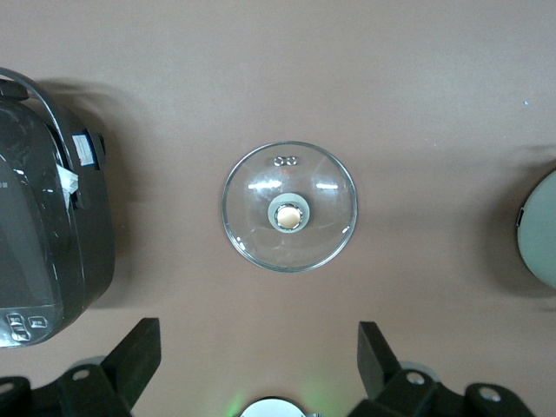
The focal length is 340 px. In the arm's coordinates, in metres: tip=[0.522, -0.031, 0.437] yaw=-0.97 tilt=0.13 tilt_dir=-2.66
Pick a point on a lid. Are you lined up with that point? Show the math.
Lid: pixel (290, 197)
Where the gripper would land: (278, 197)
Offset right in the image: about 0.020 m
Offset up in the image: about -0.001 m
Image right, in the arm's axes = (cos(yaw), sin(yaw)) = (cos(-0.97), sin(-0.97)) = (0.565, -0.825)
Image up, in the arm's axes = (-sin(yaw), cos(yaw)) = (0.825, 0.565)
Move = offset right * image right + offset up * image up = 0.020 * (0.565, -0.825) + (-0.001) * (0.825, 0.565) = (0.010, -0.017) m
Target = tip + move = (0.522, -0.031) + (0.010, -0.017) = (0.532, -0.048) m
Length of the move = sqrt(0.010^2 + (-0.017)^2) = 0.01972 m
Lined up (within 0.02 m)? 0.01972 < 0.02, so yes
